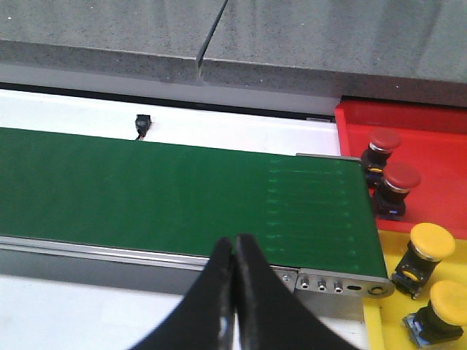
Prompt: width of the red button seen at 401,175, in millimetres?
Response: Approximately 36 mm

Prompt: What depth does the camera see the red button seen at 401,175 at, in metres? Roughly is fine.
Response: Approximately 0.38 m

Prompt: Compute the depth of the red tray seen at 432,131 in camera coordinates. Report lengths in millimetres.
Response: Approximately 565 mm

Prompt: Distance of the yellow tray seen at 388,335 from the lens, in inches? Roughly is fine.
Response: Approximately 13 in

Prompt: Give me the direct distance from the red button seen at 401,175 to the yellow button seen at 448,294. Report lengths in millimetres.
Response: Approximately 132 mm

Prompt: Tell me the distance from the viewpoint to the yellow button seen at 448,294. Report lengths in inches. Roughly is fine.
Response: Approximately 11 in

